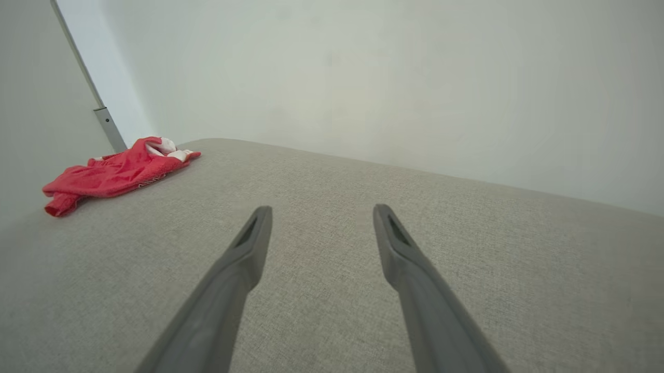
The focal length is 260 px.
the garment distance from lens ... 35.6 cm
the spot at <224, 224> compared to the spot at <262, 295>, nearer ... the spot at <262, 295>
